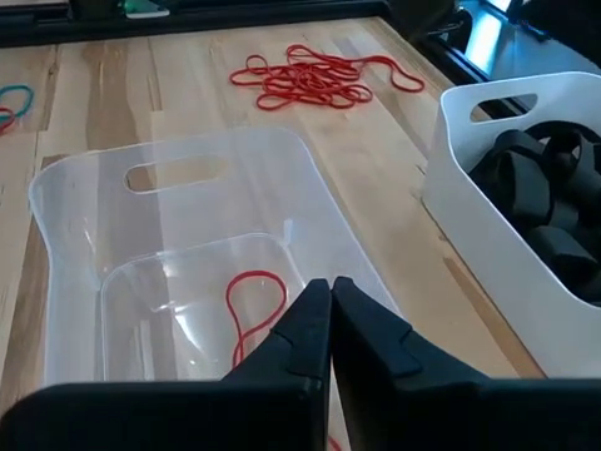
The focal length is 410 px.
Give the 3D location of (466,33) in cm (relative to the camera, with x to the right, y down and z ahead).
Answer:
(20.2, -23.4, 49.5)

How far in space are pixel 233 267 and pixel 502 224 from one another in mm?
161

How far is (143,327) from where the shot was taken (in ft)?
0.754

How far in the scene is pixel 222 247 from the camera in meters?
0.272

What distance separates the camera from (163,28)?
491 mm

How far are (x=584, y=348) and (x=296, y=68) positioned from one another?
36.7 cm

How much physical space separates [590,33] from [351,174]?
0.608ft

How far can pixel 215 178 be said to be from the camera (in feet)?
1.048

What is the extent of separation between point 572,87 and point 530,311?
181 mm

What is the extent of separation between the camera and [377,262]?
0.272 m

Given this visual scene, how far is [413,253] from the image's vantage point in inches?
10.93

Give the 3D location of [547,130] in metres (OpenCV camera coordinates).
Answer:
(0.187, -0.072, 0.308)

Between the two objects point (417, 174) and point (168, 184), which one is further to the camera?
point (417, 174)

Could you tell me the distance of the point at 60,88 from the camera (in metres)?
0.400

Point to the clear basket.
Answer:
[77, 188]

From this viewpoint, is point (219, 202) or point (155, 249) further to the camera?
point (219, 202)

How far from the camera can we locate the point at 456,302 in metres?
0.252
